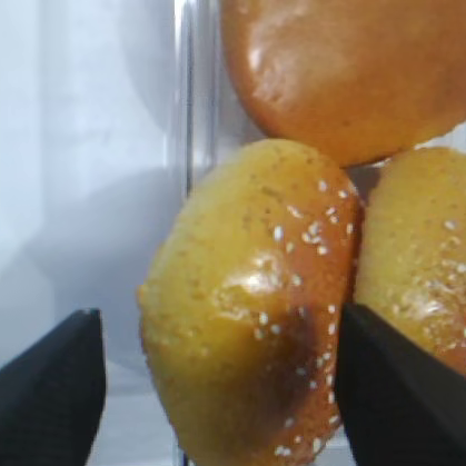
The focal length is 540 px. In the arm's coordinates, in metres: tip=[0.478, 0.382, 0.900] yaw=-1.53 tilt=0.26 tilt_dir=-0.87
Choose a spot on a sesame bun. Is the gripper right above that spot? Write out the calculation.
Sesame bun: at (248, 313)
Where the gripper would land: (220, 369)
Error right in the picture ≈ 0.006 m
Error up in the picture ≈ 0.013 m
Picture right, in the arm's axes = (cos(yaw), sin(yaw)) = (cos(-1.53), sin(-1.53)) = (0.041, -0.999)
Picture up, in the arm's axes = (-sin(yaw), cos(yaw)) = (0.999, 0.041)
Move = error right × picture right + error up × picture up = 0.006 × (0.041, -0.999) + 0.013 × (0.999, 0.041) = (0.013, -0.005) m
New position = tip + move = (0.478, 0.382) + (0.013, -0.005) = (0.491, 0.377) m
Length of the move = √(0.013² + (-0.005)²) = 0.014 m
Lined up (within 0.02 m)? 0.014 < 0.02, so yes
